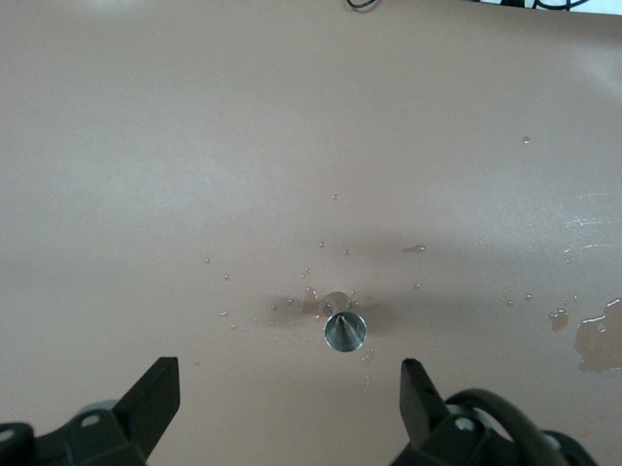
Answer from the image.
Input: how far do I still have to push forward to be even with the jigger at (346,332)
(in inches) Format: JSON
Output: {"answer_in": 10.3}
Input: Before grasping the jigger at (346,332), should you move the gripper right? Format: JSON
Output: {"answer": true}
